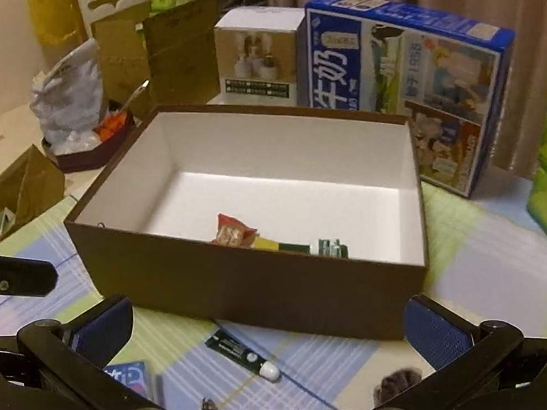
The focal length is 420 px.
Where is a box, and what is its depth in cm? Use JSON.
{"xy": [336, 173], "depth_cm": 56.2}
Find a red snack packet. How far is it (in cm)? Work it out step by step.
Position in the image: (228, 231)
Endpoints: (217, 228), (255, 237)
Apparent size = sqrt((255 - 217)^2 + (237 - 228)^2) = 39 px
True size: about 4.6 cm
Distance from the camera = focal length * true size / apparent size = 420 * 4.6 / 39 = 49.5 cm
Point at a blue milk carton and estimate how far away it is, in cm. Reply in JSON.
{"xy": [379, 55], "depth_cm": 50.4}
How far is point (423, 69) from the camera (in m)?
0.473
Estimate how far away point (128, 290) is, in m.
0.417
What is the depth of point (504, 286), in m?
0.415
